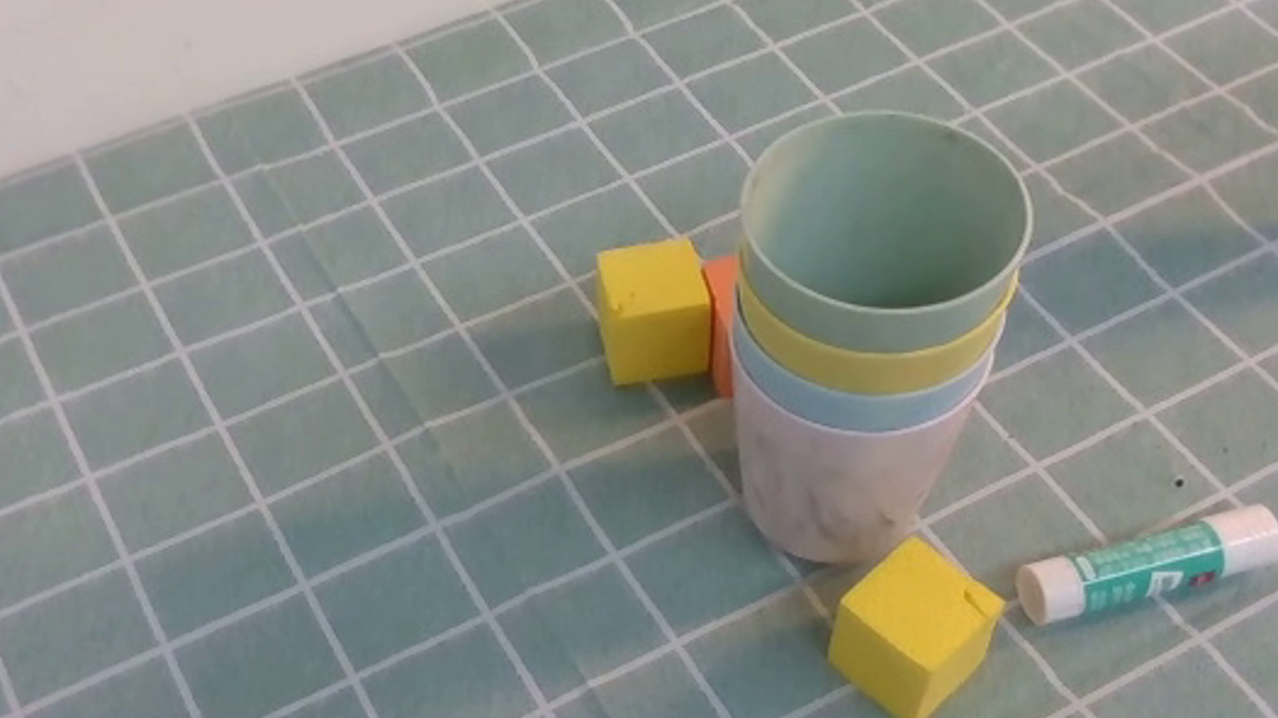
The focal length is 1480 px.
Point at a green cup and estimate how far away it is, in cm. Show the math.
Location: (887, 222)
Opposite edges: (743, 232), (1030, 232)
Apparent size = 1030 − 743 = 287 px
Real size ≈ 7.5 cm
Depth = focal length × real size / apparent size = 1480 × 7.5 / 287 = 38.7 cm
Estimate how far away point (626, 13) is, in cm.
66.2
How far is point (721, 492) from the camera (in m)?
0.502
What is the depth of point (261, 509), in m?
0.501
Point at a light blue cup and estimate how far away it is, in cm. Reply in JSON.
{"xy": [831, 407], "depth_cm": 40.0}
